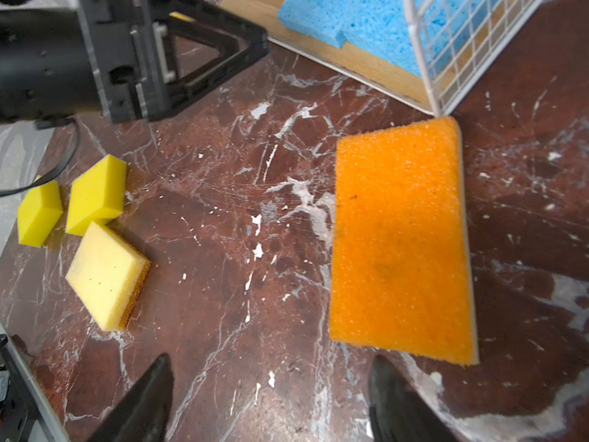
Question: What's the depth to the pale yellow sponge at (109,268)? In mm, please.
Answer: Along the camera's viewing axis, the pale yellow sponge at (109,268) is 316 mm out.

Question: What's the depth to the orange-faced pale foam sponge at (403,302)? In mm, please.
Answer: Along the camera's viewing axis, the orange-faced pale foam sponge at (403,302) is 157 mm out.

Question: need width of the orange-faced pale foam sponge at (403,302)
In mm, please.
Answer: The orange-faced pale foam sponge at (403,302) has a width of 69 mm.

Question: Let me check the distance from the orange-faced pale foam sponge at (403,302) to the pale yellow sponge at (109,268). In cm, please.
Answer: The vector from the orange-faced pale foam sponge at (403,302) to the pale yellow sponge at (109,268) has a length of 28.1 cm.

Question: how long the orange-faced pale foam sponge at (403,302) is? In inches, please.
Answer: Measured along its longest side, the orange-faced pale foam sponge at (403,302) is about 4.6 in.

